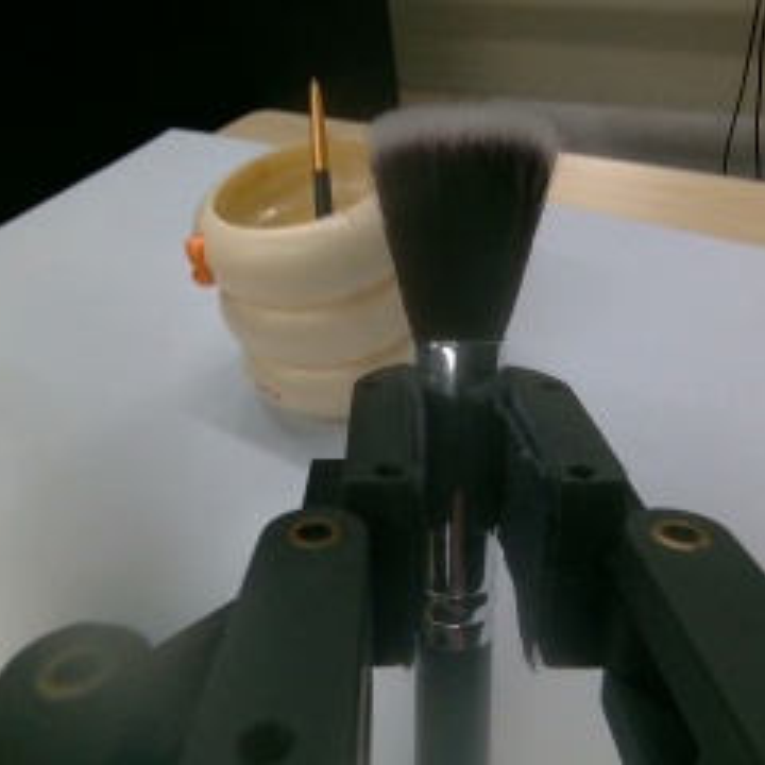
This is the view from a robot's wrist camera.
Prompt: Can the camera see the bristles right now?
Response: Yes.

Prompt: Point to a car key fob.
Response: Not found.

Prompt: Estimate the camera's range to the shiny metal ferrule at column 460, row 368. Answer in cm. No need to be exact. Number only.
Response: 9

